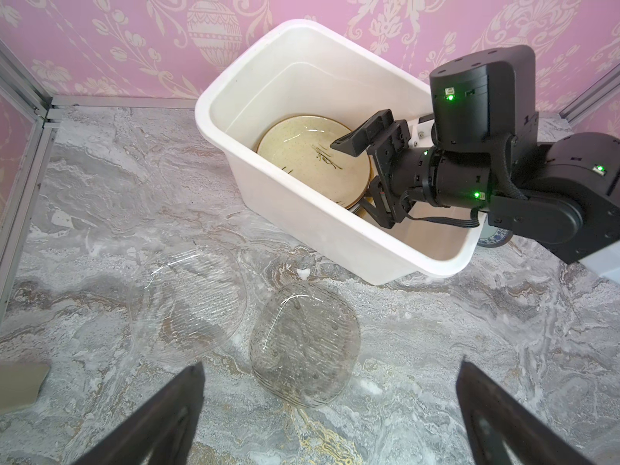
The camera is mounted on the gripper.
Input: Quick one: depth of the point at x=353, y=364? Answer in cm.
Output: ~37.5 centimetres
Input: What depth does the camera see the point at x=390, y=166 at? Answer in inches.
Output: ~11.3 inches
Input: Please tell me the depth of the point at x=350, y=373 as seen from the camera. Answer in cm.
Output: ~37.0 centimetres
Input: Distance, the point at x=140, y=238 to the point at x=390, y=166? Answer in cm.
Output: ~37.1 centimetres
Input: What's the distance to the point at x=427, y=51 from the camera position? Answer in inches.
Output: ~18.9 inches
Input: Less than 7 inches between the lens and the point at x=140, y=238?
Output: No
